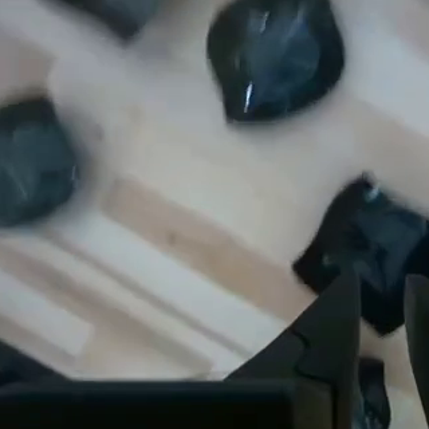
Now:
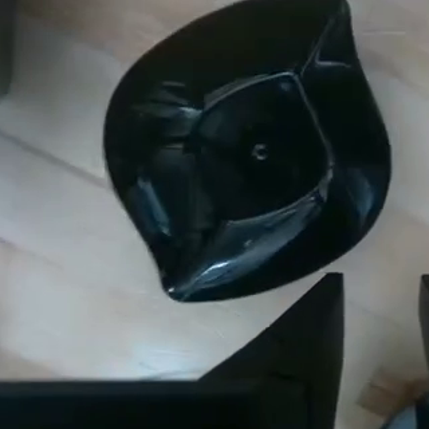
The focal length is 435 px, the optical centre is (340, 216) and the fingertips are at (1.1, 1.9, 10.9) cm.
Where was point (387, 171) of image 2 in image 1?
[341, 65]
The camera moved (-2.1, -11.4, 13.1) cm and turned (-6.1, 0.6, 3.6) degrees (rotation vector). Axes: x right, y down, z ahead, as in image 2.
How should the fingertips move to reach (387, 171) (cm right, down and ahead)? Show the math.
In image 1: (341, 65)
Lens distortion: small
Without the rotation = (341, 65) rotated by (6.1, -0.6, -3.6) degrees = (325, 11)
Disparity in y = 11 − 171 = -160 px
Pixels from centre = 11 − 216 = -205 px
Depth = (focal length × move down − pixels from centre × move ahead) ÷ disparity = (435 × (-11.4) − (-205) × 13.1) ÷ (-160) = (-4959 − (-2685.5)) ÷ (-160) = -2273.5 ÷ (-160) = 14.2 cm
Right of the camera = (x − centre x) × depth ÷ focal length = (387 − 340) × 14.2 ÷ 435 = 1.5 cm
Down from the camera = (y − centre y) × depth ÷ focal length = (171 − 216) × 14.2 ÷ 435 = -1.5 cm
Offset = (right, down, depth) − fingertips = (1.5, -1.5, 14.2) − (1.1, 1.9, 10.9) = (0.4, -3.4, 3.3) cm
Is that point where the fingertips would close? no
